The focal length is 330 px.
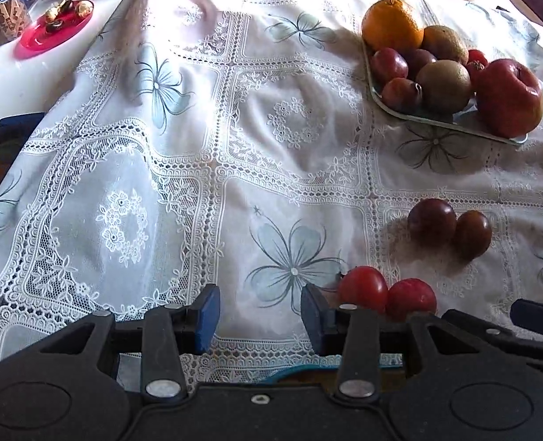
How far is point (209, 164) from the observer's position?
229mm

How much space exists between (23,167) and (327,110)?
246 mm

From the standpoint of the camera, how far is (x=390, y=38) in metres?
0.279

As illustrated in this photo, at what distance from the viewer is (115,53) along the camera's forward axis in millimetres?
259

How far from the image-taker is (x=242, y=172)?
0.234m

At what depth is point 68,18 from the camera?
51.0 centimetres

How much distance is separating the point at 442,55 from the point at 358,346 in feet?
1.082

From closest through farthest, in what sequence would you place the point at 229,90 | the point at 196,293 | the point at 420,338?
the point at 420,338 < the point at 196,293 < the point at 229,90

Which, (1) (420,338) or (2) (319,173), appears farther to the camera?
(2) (319,173)

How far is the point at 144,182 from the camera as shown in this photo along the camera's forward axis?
0.664 ft

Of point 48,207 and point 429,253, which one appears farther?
point 429,253

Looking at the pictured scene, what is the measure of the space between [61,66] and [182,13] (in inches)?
13.40

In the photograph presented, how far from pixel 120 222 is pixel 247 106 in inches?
5.98

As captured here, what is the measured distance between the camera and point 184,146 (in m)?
0.237

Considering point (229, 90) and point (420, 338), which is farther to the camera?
point (229, 90)

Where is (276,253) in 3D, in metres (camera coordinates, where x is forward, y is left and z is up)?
(0.222, -0.003, -0.022)

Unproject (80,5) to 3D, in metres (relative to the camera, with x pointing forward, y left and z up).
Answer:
(0.483, 0.391, 0.442)

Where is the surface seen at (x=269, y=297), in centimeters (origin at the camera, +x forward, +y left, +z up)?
(20.3, 0.1, -4.8)

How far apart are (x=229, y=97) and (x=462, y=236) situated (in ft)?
0.746

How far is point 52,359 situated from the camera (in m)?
0.060

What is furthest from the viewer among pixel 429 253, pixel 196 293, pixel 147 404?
pixel 429 253

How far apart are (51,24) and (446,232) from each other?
2.523 ft

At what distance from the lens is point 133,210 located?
18.5cm
